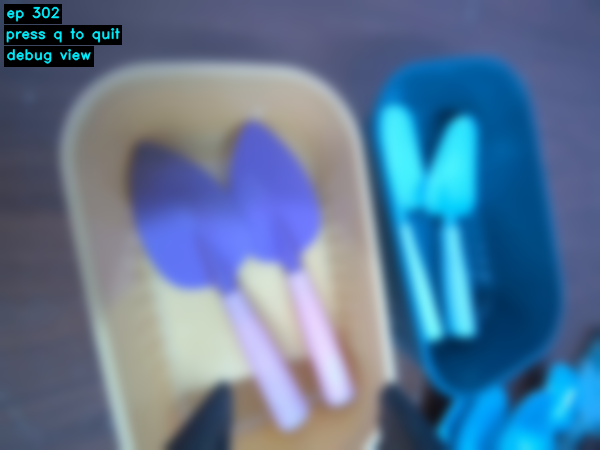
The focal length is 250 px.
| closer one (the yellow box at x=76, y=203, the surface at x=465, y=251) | yellow box at x=76, y=203 |
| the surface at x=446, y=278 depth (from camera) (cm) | 25.3 |
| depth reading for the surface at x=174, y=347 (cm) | 19.1 |
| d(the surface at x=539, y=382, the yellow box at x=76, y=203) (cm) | 49.7 |
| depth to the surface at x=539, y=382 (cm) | 31.1 |
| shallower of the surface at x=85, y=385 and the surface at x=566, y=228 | surface at x=85, y=385 |
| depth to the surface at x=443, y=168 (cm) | 25.2 |
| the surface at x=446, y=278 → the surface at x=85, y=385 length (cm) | 31.7 |
